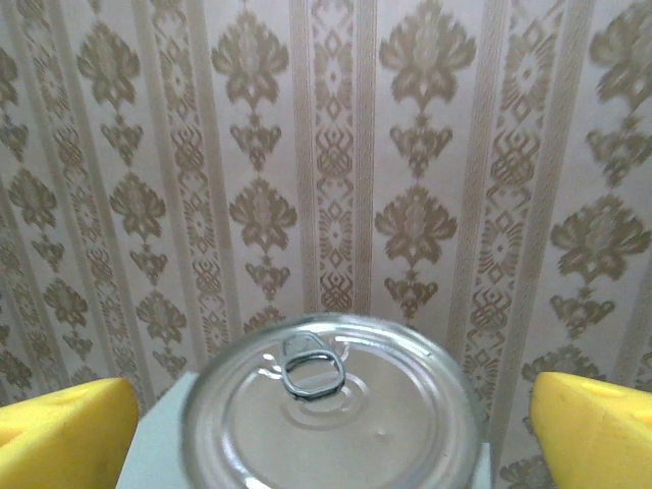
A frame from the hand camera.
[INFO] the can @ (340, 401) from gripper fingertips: 25 millimetres
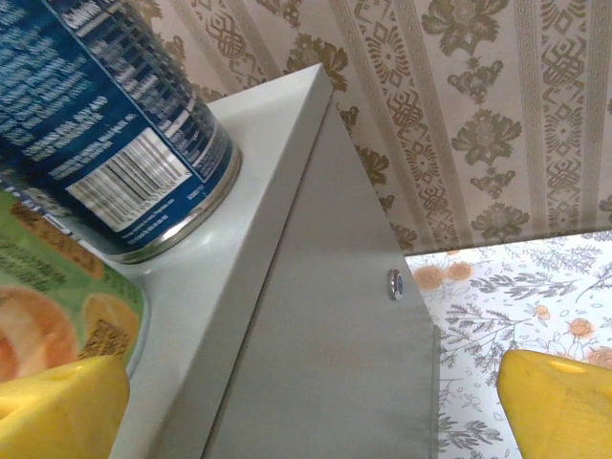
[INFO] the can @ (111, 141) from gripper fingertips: 103 millimetres
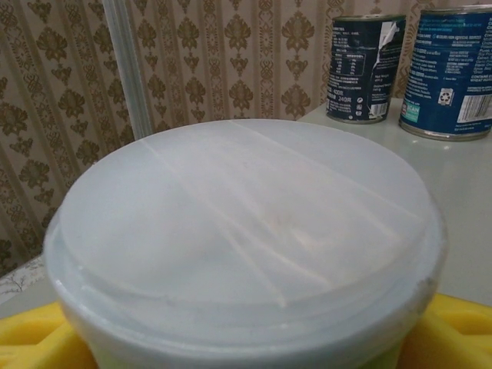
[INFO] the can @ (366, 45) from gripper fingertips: 294 millimetres
